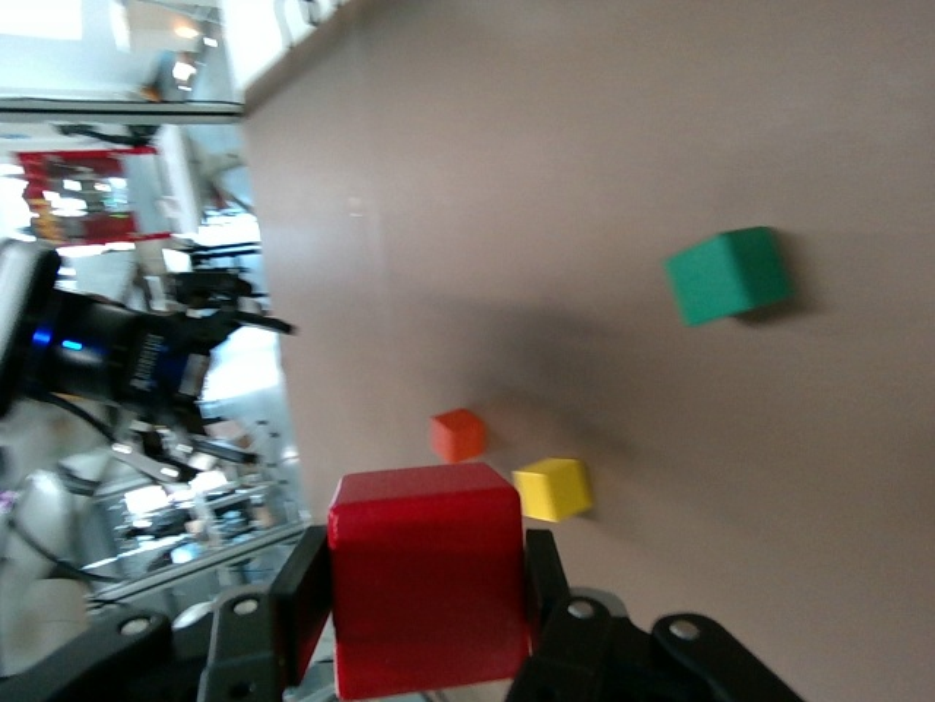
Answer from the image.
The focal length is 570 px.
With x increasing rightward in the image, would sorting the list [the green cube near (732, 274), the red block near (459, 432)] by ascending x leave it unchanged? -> No.
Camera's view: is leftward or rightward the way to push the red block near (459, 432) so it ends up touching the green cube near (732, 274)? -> Rightward.
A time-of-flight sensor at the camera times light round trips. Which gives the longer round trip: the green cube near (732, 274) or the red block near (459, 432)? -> The red block.
